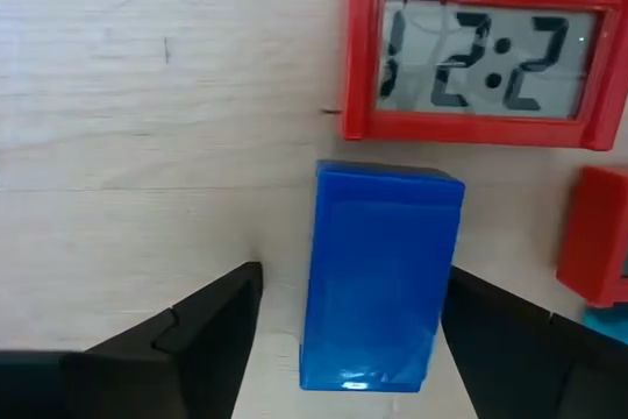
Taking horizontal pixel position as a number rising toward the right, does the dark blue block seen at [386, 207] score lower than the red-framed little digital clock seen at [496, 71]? yes
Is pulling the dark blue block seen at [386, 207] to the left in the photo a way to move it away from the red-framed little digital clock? yes
